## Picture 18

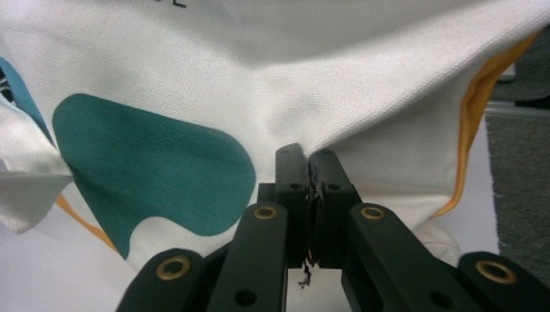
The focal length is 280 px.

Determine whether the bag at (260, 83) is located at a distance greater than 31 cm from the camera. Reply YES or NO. NO
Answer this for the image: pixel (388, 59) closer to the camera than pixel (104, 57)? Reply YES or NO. YES
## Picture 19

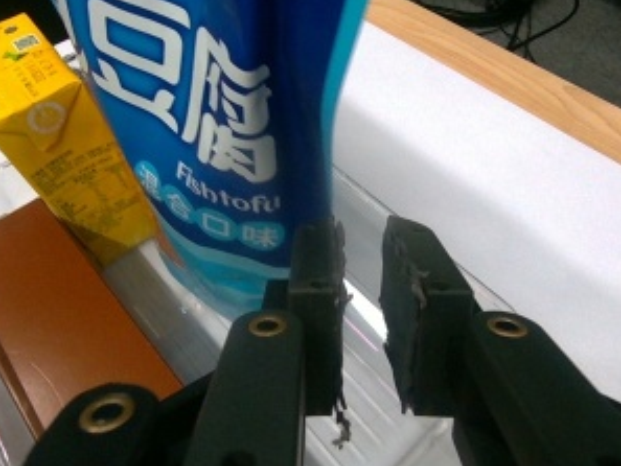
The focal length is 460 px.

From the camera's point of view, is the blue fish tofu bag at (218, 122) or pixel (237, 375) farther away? The blue fish tofu bag at (218, 122)
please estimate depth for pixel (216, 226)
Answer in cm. ~15.0 cm
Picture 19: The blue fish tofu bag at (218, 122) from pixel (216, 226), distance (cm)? ~4.3 cm
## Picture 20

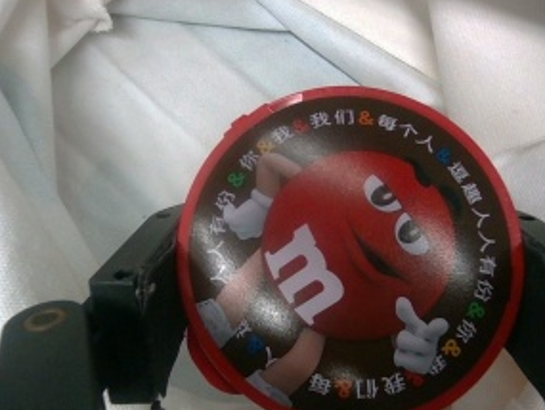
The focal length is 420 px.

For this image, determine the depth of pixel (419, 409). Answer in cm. ~7.4 cm
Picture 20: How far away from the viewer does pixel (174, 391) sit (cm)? ~12.9 cm
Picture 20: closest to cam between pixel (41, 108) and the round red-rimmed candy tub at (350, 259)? The round red-rimmed candy tub at (350, 259)
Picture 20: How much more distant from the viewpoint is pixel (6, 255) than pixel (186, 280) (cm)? ~3.3 cm
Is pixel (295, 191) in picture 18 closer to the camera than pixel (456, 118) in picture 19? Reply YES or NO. YES
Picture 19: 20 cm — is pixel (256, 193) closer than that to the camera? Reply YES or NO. YES
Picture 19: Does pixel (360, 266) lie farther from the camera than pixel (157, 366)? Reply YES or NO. YES
